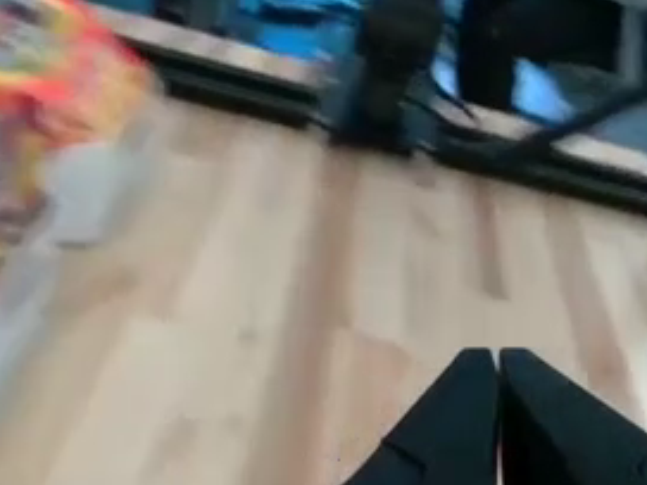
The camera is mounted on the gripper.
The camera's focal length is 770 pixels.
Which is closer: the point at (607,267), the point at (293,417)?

The point at (293,417)

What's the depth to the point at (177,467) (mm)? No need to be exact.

Around 431 mm

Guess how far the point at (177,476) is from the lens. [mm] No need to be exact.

Around 425 mm

